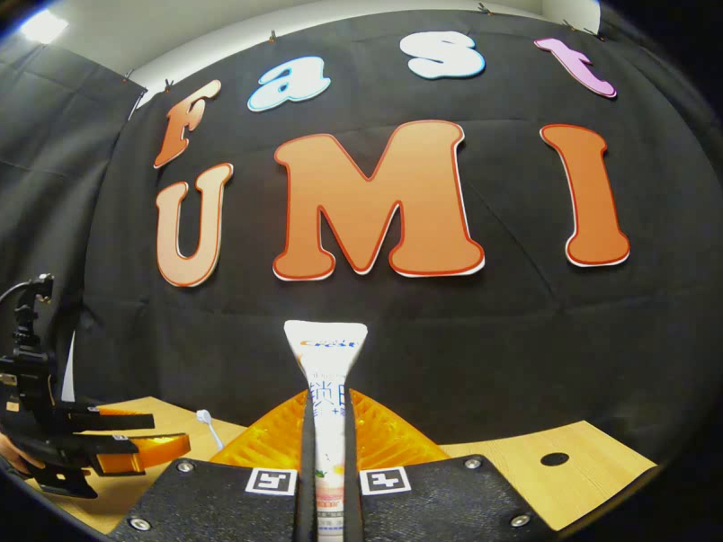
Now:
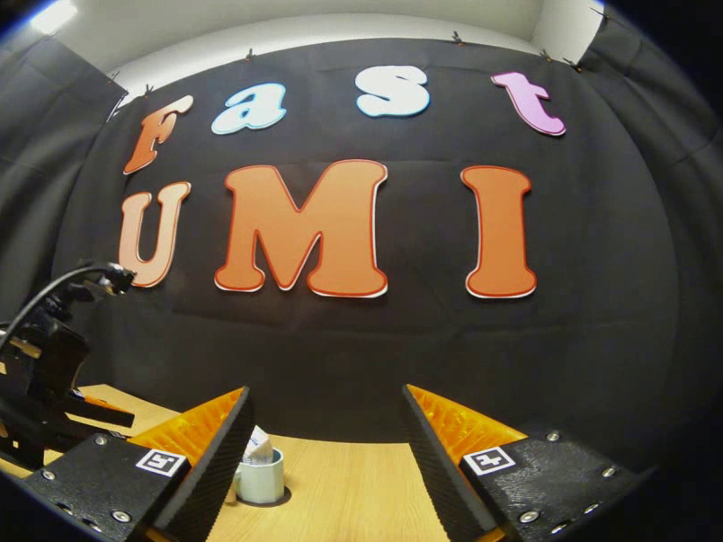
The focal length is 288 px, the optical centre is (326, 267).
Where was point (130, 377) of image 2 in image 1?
[179, 388]
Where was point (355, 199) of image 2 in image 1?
[434, 162]
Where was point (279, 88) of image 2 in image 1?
[316, 60]
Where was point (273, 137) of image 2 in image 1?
[322, 106]
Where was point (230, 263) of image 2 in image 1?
[291, 248]
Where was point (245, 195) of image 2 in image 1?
[301, 169]
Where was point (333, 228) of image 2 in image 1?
[413, 196]
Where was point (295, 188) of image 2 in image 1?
[359, 155]
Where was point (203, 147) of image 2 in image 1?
[242, 127]
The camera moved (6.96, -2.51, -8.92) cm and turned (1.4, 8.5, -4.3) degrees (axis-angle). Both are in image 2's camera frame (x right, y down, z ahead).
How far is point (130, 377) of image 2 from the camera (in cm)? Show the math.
Match in image 1: (179, 388)
Lens distortion: too large to triangulate
Depth by eye: about 63.0 cm
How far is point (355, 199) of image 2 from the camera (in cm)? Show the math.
Match in image 1: (434, 162)
Lens distortion: too large to triangulate
Depth by eye: about 54.2 cm
